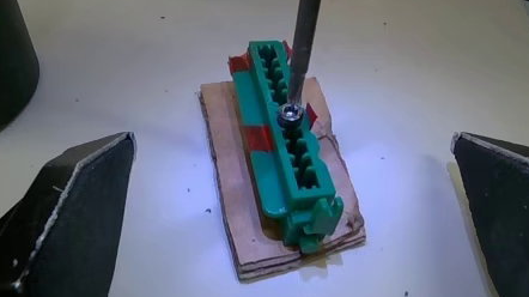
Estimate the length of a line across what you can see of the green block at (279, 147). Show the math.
Real size ≈ 1.4 cm
Edge pixels: (250, 159), (314, 135)
Apparent size = √((314 − 250)² + (159 − 135)²) = 68 px
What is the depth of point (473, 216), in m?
0.094
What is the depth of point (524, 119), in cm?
12.2
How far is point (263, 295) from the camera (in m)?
0.089
